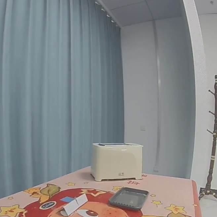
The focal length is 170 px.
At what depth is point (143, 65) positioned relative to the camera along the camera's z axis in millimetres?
3122

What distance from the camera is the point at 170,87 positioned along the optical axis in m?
2.928

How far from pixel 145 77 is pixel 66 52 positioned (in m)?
1.733

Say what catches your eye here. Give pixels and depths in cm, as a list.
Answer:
- cream toaster (117, 160): 73.8 cm

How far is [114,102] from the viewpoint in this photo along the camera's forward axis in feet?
8.981

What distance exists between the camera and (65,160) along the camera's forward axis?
61.23 inches

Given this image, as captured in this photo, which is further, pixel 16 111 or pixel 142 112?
pixel 142 112

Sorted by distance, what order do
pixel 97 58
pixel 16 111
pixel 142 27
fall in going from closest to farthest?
pixel 16 111 → pixel 97 58 → pixel 142 27

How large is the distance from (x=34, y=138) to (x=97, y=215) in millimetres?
1022

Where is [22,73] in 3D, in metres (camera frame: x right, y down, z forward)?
(-0.613, -0.286, 1.174)

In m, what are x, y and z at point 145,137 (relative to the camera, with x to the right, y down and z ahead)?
(0.651, 0.481, 2.982)

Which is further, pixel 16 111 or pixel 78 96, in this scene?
pixel 78 96

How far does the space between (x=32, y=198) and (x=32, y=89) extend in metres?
0.973

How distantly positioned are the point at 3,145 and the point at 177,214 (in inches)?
40.72

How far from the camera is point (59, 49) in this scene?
1.600m

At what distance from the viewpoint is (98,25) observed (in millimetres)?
2488

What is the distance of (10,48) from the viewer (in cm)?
109.7

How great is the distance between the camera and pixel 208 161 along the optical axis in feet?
7.634
